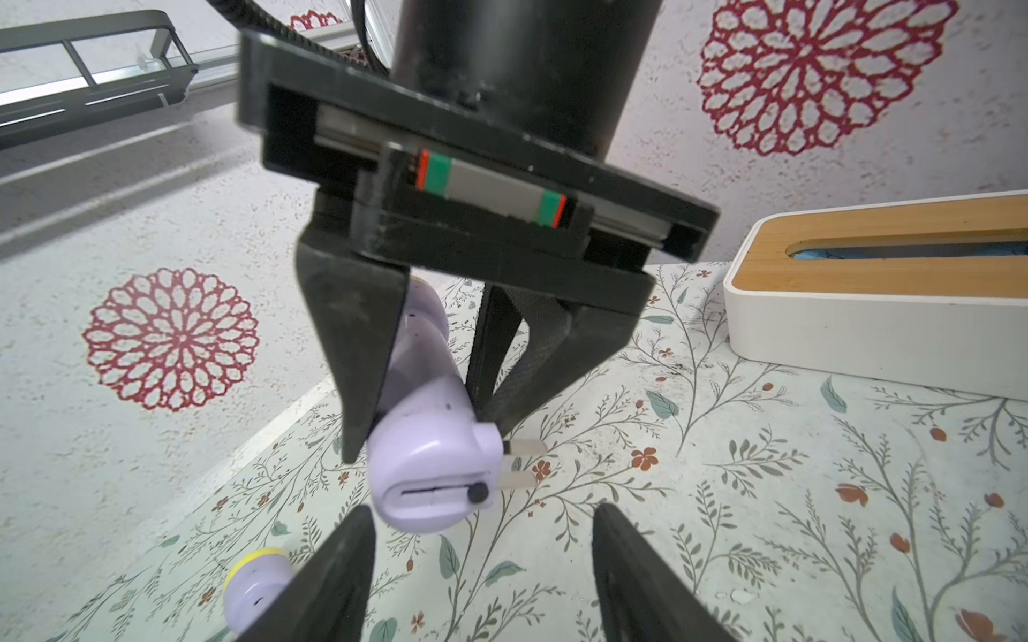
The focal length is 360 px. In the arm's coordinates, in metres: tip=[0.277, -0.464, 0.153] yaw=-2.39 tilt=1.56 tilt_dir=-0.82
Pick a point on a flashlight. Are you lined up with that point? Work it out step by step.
Flashlight: at (429, 472)
Spot straight below the gripper: (490, 521)
Offset right in the image ≈ -0.012 m
Offset up in the image ≈ 0.007 m
Image right, in the arm's axes = (cos(yaw), sin(yaw)) = (cos(-2.39), sin(-2.39)) = (-0.731, -0.683)
Image up, in the arm's axes = (-sin(yaw), cos(yaw)) = (0.683, -0.731)
Move = offset right · image right + offset up · image up = -0.012 · (-0.731, -0.683) + 0.007 · (0.683, -0.731) = (0.014, 0.003) m
Target = tip + move = (0.277, -0.464) + (0.014, 0.003) = (0.291, -0.461) m
Length of the move = √(0.014² + 0.003²) = 0.014 m
Lined up (within 0.02 m)? 0.014 < 0.02, so yes
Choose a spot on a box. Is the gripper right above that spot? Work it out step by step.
Box: at (835, 327)
Spot straight below the gripper: (490, 521)
Offset right in the image ≈ 0.197 m
Offset up in the image ≈ 0.140 m
Image right, in the arm's axes = (cos(yaw), sin(yaw)) = (cos(-2.39), sin(-2.39)) = (-0.731, -0.683)
Image up, in the arm's axes = (-sin(yaw), cos(yaw)) = (0.683, -0.731)
Move = offset right · image right + offset up · image up = 0.197 · (-0.731, -0.683) + 0.140 · (0.683, -0.731) = (-0.048, -0.237) m
Target = tip + move = (0.277, -0.464) + (-0.048, -0.237) = (0.229, -0.701) m
Length of the move = √((-0.048)² + (-0.237)²) = 0.242 m
Lined up (within 0.02 m)? 0.242 ≥ 0.02, so no
